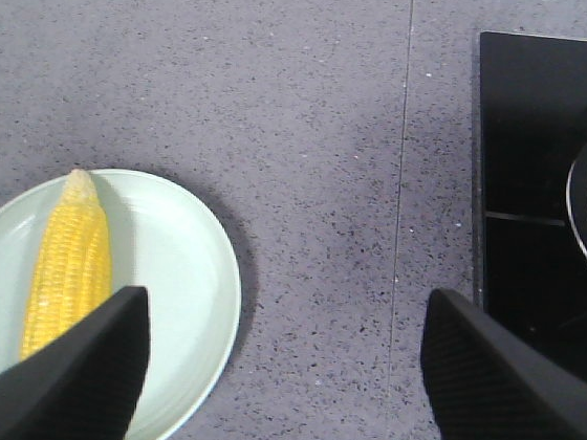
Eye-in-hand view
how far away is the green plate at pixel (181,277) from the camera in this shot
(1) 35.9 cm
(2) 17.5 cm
(1) 35.9 cm
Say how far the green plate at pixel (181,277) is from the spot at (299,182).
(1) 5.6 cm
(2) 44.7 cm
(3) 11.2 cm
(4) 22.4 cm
(3) 11.2 cm
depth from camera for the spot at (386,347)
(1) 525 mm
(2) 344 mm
(2) 344 mm
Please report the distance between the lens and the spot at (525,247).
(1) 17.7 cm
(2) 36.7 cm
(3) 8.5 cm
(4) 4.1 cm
(2) 36.7 cm
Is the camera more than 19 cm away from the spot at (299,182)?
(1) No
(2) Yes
(2) Yes
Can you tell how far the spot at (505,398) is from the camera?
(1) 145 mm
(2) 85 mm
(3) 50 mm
(2) 85 mm
